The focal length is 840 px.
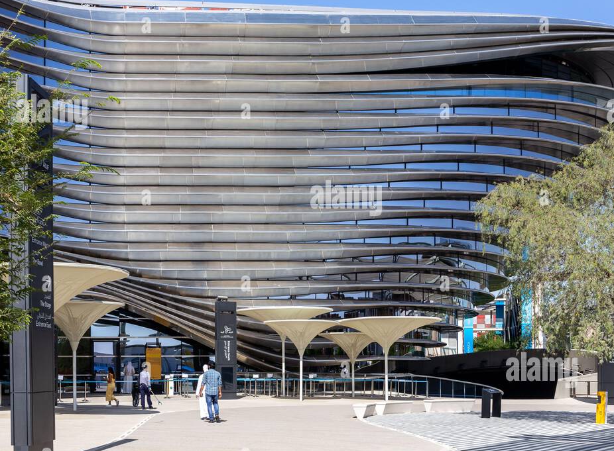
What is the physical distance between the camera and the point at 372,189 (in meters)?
52.9

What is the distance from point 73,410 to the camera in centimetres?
2981

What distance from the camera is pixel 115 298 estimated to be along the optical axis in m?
49.4

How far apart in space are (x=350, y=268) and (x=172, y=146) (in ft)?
44.3

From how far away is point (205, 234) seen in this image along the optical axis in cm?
5219

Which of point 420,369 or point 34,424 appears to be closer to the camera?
point 34,424

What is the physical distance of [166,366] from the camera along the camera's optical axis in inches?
2164

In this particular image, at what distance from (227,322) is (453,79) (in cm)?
2452

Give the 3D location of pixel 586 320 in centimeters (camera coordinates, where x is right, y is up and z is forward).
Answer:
(849, -290, 2518)

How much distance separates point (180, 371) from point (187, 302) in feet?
20.2

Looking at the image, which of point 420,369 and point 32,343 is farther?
point 420,369

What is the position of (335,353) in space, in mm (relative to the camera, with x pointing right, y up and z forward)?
(1874, -8337, 54436)

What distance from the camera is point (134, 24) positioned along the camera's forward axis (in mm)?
53555

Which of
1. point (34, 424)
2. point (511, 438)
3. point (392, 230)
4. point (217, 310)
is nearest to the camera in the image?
point (34, 424)

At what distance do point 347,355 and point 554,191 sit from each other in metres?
25.7

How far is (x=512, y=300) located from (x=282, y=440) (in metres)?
14.1

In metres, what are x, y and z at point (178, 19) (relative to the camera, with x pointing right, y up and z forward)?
(-8.16, 13.14, 54.09)

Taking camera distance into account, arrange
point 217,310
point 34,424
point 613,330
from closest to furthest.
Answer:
point 34,424
point 613,330
point 217,310

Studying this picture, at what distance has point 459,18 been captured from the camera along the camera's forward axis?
54562 mm

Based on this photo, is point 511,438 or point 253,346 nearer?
point 511,438

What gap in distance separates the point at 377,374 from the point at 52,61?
28743mm

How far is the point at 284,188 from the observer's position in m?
52.9

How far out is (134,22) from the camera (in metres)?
53.5
